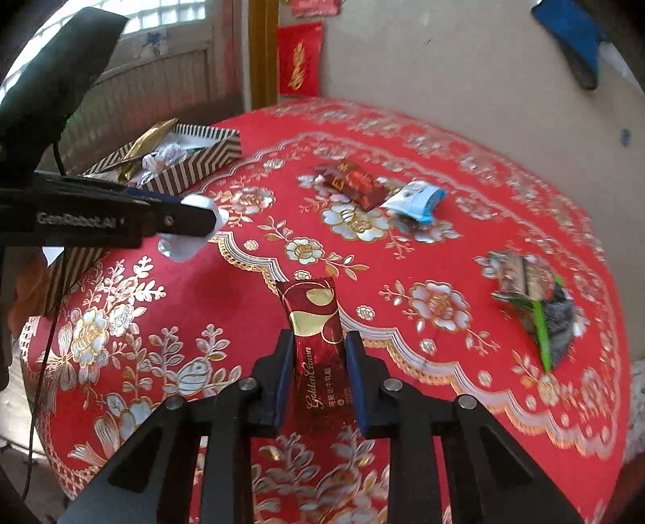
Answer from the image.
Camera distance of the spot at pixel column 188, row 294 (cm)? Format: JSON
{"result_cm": 16.1}

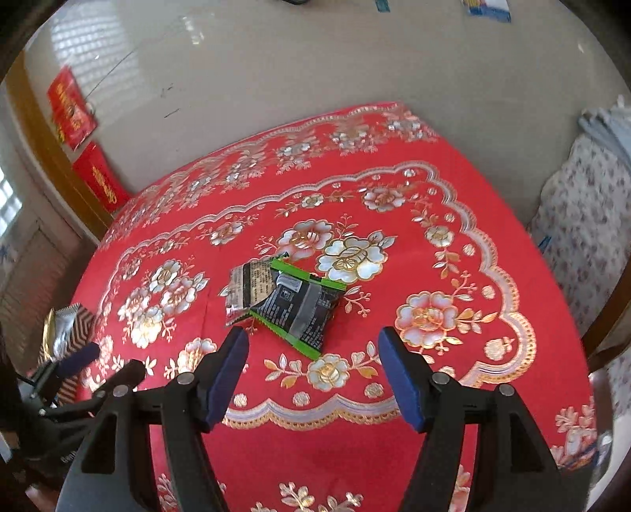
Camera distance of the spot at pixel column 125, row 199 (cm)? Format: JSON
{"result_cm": 60.0}

